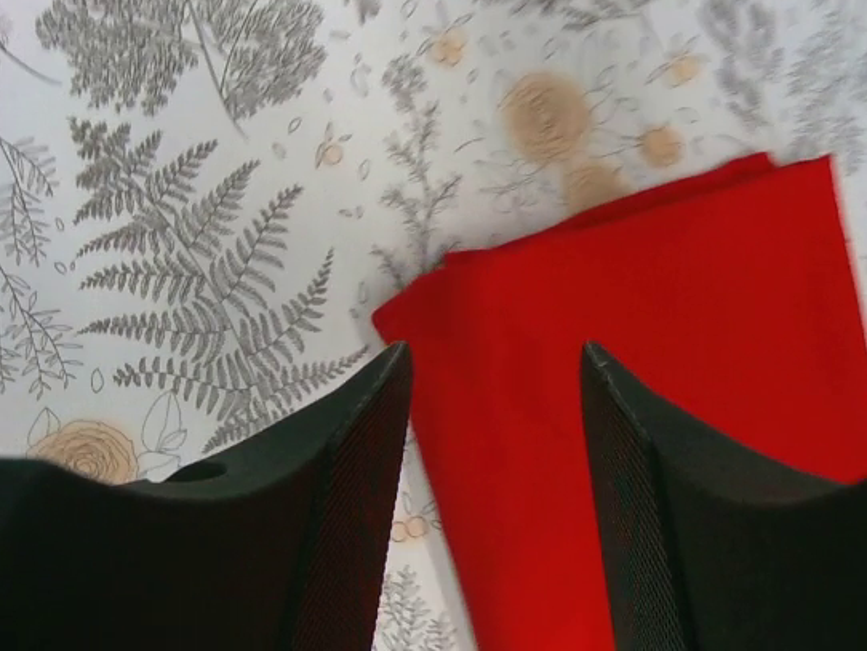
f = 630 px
Operator: Answer right or left: which side of the floral table cover seen at <272, 95> is the gripper on in the image?
Robot: right
Operator: Is the red cloth seen at <714, 282> within a 300 millimeters straight-line reach from the fingertips of the gripper? Write 1 for yes and 0 for no.
Robot: 1
Operator: which way does the floral table cover seen at <272, 95> move in the image to get to the red cloth seen at <714, 282>, up or down?
Robot: down
